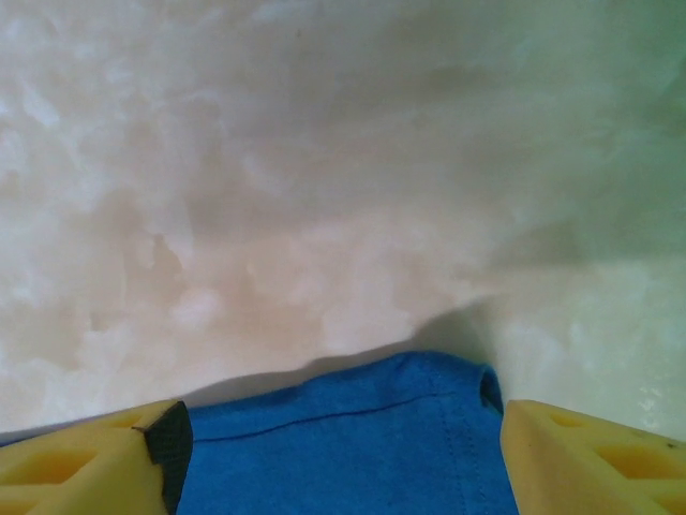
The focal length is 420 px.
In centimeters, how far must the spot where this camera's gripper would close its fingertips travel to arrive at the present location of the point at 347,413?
4.3

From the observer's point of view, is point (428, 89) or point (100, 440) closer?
point (100, 440)

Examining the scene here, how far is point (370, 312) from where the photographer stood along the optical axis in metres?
0.130

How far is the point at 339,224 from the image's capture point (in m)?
0.127

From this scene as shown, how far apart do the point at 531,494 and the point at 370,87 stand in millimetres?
106

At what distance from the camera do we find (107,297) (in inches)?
5.45

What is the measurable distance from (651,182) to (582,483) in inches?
3.57

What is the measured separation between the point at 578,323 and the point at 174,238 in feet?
0.413

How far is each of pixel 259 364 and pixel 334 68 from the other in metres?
0.093

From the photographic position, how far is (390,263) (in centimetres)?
12.7

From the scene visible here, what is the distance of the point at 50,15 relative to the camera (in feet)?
0.412

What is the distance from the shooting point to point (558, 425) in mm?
77

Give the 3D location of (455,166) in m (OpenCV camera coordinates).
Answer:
(0.032, -0.027, 0.121)

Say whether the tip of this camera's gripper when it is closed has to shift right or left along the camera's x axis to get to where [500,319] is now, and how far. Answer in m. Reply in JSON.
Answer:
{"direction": "right", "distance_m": 0.046}

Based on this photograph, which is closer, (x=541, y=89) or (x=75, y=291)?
(x=541, y=89)

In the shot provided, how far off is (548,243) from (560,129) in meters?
0.032

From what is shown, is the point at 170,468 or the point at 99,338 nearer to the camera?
the point at 170,468

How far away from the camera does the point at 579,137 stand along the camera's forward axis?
0.380 feet

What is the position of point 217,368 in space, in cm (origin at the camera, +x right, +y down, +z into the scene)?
(-4.2, 3.5, 13.8)

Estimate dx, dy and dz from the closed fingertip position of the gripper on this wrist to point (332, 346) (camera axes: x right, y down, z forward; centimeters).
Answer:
(-0.4, -0.9, 4.0)

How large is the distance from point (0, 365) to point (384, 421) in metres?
0.135

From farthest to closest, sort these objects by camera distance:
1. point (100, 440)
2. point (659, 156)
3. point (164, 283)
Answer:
point (164, 283)
point (659, 156)
point (100, 440)

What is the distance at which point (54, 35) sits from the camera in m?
0.127

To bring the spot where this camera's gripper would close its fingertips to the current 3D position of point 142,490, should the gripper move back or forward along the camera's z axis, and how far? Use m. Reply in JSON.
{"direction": "back", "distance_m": 0.019}

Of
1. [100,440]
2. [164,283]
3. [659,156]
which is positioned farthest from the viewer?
[164,283]

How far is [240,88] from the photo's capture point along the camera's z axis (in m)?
0.123

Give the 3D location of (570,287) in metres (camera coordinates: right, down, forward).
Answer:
(0.067, 0.007, 0.123)
